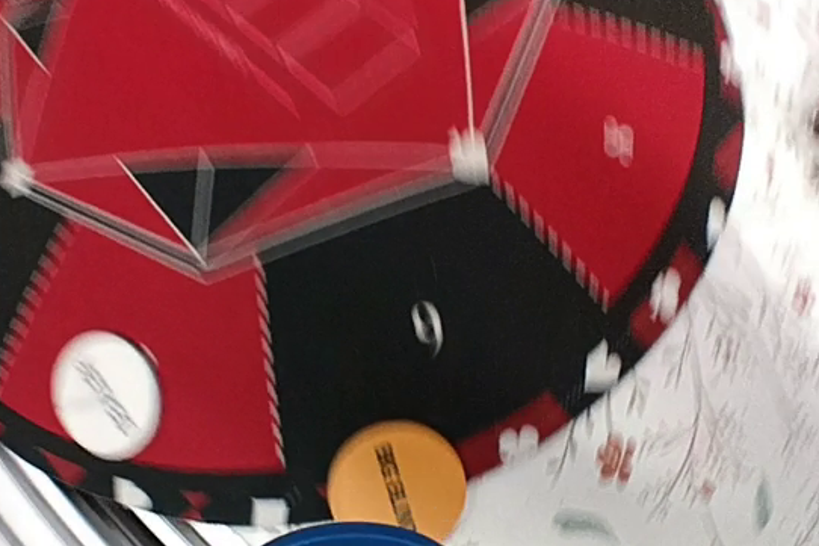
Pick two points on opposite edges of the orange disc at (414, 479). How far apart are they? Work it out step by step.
Real size ≈ 4.8 cm
Edges: (332, 463), (466, 489)
Size in the image = sqrt((466 - 332)^2 + (489 - 463)^2) = 136 px
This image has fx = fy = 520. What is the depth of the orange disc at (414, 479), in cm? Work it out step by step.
Distance = focal length * real size / size in the image = 520 * 4.8 / 136 = 18.4 cm
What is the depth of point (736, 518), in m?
0.166
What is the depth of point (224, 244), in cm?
18.9
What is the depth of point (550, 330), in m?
0.177
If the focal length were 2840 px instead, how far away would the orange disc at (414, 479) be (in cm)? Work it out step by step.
Distance = focal length * real size / size in the image = 2840 * 4.8 / 136 = 100.2 cm
